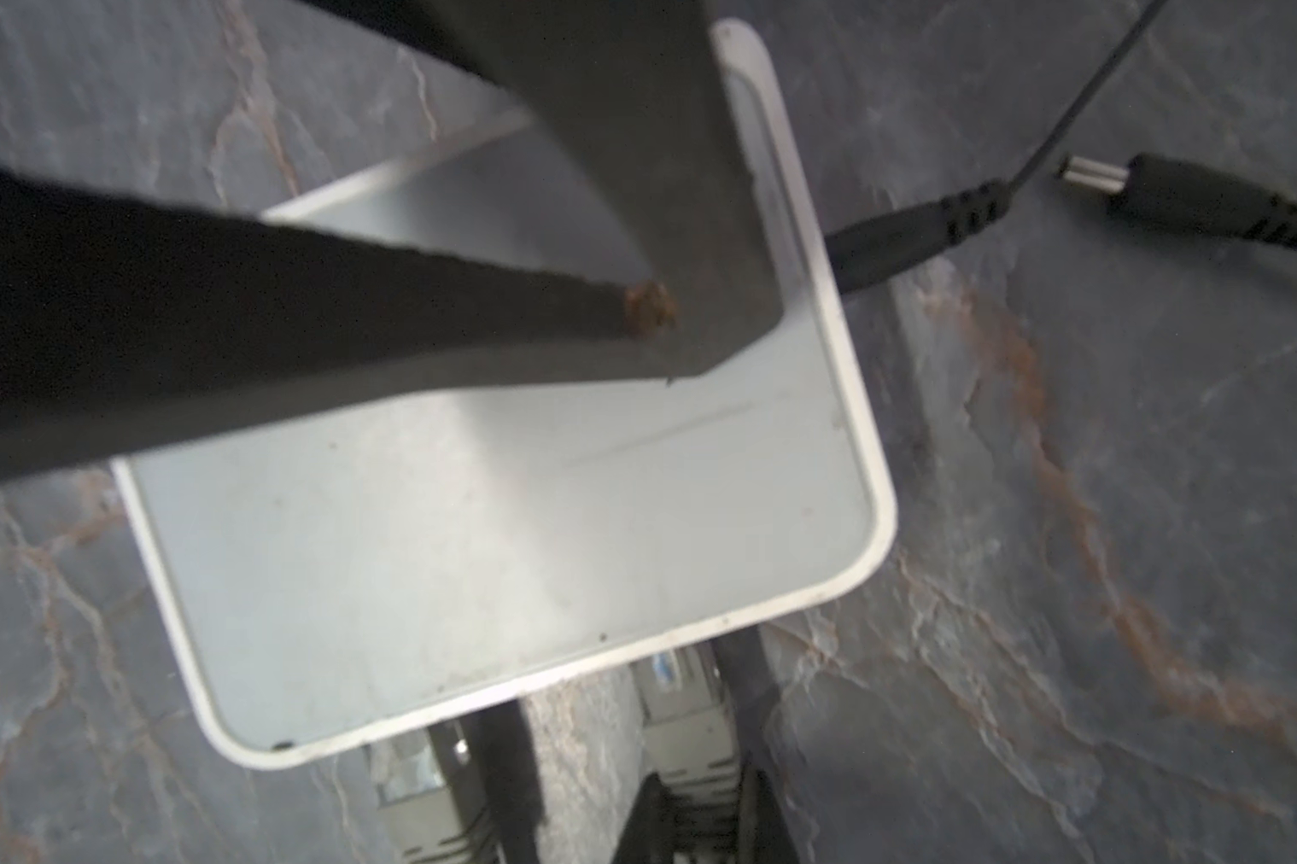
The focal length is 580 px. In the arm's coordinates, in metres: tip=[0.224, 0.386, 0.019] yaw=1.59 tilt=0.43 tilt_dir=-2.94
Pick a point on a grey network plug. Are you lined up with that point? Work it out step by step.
Grey network plug: at (684, 726)
Spot straight below the gripper: (693, 808)
Offset right in the picture ≈ -0.001 m
Offset up in the picture ≈ 0.017 m
Picture right, in the arm's axes = (cos(yaw), sin(yaw)) = (cos(1.59), sin(1.59)) = (-0.019, 1.000)
Picture up, in the arm's axes = (-sin(yaw), cos(yaw)) = (-1.000, -0.019)
Move = offset right * picture right + offset up * picture up = -0.001 * (-0.019, 1.000) + 0.017 * (-1.000, -0.019) = (-0.017, -0.001) m
New position = tip + move = (0.224, 0.386) + (-0.017, -0.001) = (0.207, 0.385) m
Length of the move = sqrt((-0.017)^2 + (-0.001)^2) = 0.017 m
Lined up (within 0.02 m)? 0.017 < 0.02, so yes
